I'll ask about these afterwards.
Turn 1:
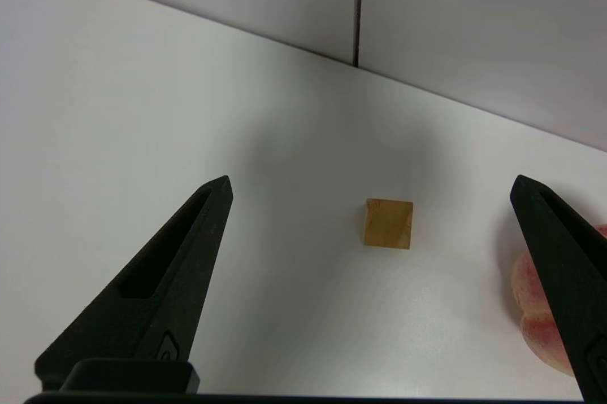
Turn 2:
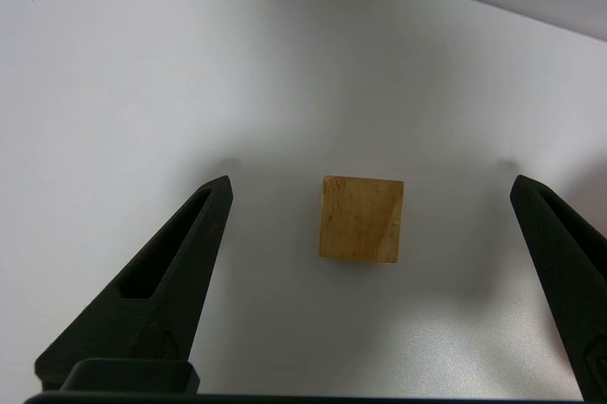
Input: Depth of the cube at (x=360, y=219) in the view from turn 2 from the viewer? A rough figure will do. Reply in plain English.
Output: Approximately 12 cm.
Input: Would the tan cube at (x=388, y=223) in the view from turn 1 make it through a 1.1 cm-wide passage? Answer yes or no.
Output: no
